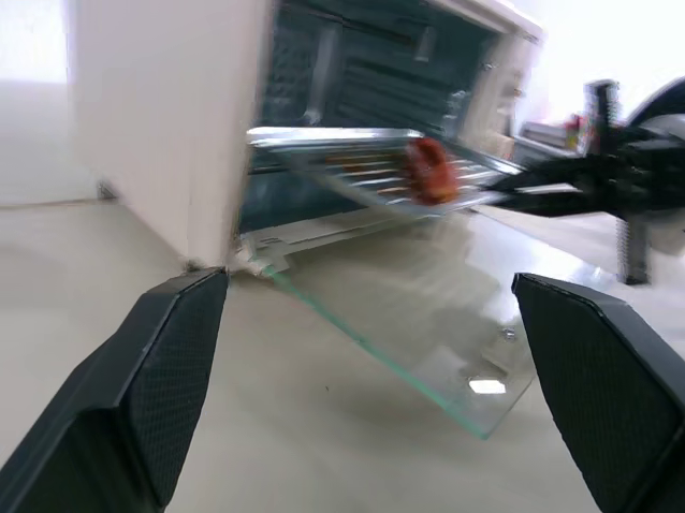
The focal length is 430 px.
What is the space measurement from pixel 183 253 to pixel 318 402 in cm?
13.0

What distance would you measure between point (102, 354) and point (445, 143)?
41.3cm

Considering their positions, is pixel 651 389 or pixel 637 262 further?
pixel 637 262

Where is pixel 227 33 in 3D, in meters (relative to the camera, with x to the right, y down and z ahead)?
(-0.053, -0.103, 0.193)

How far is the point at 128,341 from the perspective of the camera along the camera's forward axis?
0.065 m

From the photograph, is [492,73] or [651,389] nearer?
[651,389]

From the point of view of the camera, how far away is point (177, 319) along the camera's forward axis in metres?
0.072

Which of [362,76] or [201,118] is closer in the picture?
[201,118]

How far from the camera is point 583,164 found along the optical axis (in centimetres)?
26.3

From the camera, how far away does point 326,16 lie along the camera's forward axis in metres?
0.383

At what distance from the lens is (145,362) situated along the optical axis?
0.202ft

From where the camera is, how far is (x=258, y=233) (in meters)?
0.234

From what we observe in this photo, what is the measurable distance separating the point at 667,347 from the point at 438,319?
0.744ft

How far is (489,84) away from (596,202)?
211 millimetres

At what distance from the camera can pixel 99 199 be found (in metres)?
0.335

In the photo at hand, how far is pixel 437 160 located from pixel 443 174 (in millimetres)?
18

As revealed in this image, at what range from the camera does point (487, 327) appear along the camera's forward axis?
0.964 feet

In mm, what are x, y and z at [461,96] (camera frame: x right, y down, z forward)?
(124, -168, 439)

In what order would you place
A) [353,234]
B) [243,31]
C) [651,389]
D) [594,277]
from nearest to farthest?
[651,389]
[243,31]
[353,234]
[594,277]

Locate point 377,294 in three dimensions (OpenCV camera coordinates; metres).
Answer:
(0.025, 0.027, 0.301)

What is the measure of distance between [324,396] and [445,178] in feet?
0.549

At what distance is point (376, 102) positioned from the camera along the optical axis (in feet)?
1.419

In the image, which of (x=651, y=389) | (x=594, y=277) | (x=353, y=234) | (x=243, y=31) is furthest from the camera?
(x=594, y=277)
